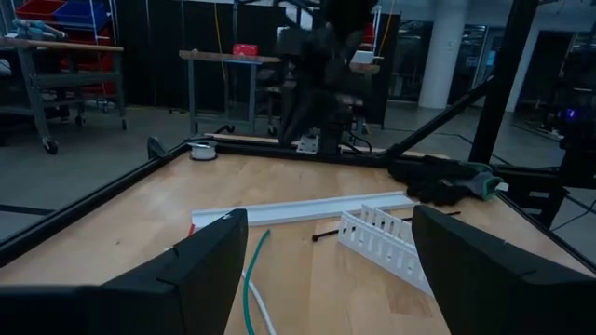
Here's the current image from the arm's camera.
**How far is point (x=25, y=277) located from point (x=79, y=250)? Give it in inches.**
2.2 inches

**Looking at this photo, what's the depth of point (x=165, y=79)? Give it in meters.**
4.338 meters

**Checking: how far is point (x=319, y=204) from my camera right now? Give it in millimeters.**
526 millimeters

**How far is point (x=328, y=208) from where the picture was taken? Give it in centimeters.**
51.3 centimeters

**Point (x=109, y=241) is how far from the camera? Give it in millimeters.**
389 millimeters

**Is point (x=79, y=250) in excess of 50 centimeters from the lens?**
no

